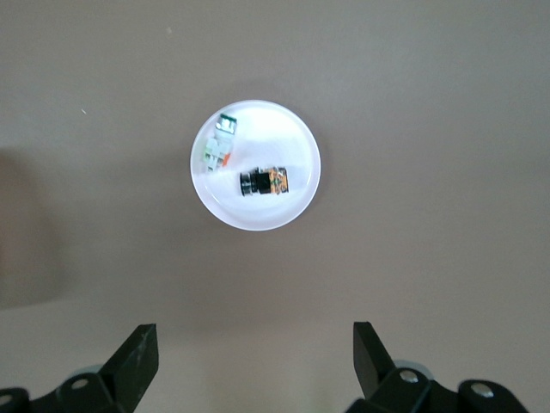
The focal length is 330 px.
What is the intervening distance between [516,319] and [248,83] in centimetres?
57.0

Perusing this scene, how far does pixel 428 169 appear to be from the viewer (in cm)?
48.3

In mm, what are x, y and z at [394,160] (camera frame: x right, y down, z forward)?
(171, -69, 481)

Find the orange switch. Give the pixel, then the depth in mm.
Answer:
(265, 182), 467 mm

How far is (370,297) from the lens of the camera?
541 mm

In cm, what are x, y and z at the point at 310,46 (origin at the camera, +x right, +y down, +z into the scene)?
(4.5, -21.5, 44.2)

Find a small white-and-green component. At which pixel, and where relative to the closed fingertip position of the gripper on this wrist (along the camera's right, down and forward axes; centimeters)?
(219, 149), offset (-6.6, -13.8, 28.3)

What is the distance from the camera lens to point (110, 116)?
18.57 inches

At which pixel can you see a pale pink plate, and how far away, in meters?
(258,222), 0.501 meters

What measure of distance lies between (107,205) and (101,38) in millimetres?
235

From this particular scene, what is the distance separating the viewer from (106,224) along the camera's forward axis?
0.516 meters

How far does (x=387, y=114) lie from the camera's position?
1.521 feet

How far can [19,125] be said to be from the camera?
47.8cm

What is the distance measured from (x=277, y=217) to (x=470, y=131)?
0.301 meters

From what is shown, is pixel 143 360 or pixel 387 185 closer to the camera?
pixel 143 360

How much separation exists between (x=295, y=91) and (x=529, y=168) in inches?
14.11

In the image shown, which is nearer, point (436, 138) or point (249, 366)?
point (436, 138)

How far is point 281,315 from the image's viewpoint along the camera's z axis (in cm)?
55.3

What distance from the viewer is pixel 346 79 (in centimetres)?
45.2

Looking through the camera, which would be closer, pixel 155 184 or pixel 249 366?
pixel 155 184
